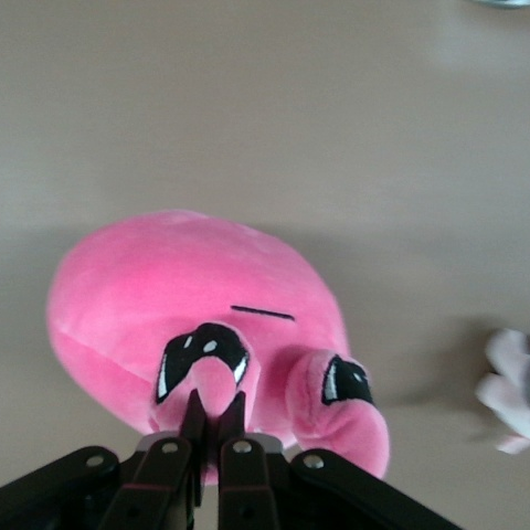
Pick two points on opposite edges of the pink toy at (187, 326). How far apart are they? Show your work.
Physical size ≈ 15.1 cm
Edge pixels: (48, 301), (349, 356)
Apparent size = √((349 − 48)² + (356 − 301)²) = 306 px
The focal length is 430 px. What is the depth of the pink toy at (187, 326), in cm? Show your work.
Distance from the camera = focal length × physical size ÷ apparent size = 430 × 15.1 ÷ 306 = 21.2 cm
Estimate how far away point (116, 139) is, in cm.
41.5
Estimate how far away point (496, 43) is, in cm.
47.8
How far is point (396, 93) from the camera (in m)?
0.462
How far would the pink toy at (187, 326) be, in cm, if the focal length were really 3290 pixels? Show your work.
Distance from the camera = focal length × physical size ÷ apparent size = 3290 × 15.1 ÷ 306 = 162.3 cm
